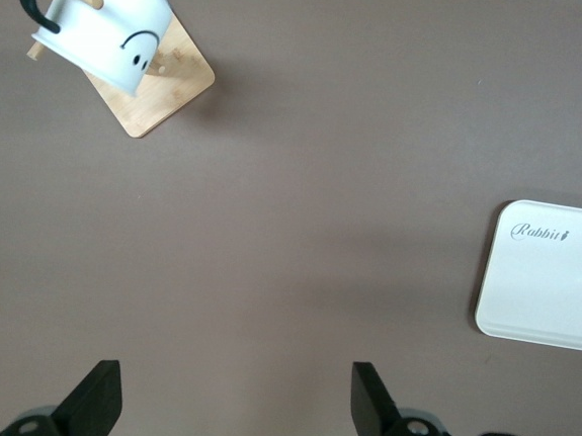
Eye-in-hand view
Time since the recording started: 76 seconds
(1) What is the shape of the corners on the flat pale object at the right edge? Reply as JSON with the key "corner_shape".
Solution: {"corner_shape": "rounded"}
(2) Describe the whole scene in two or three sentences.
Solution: A plain grey-brown surface is seen from above, mostly empty in the middle. At the top left, a white mug with a dark handle hangs on a wooden stand, and a flat white item with writing on it lies at the right edge. Two black gripper fingers poke in from the bottom.
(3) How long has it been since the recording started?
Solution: 76 seconds
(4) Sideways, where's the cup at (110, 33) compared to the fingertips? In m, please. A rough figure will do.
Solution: 0.11 m to the left
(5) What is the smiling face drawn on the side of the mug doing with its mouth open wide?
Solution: Its mouth isn't open; it's a simple curved line.
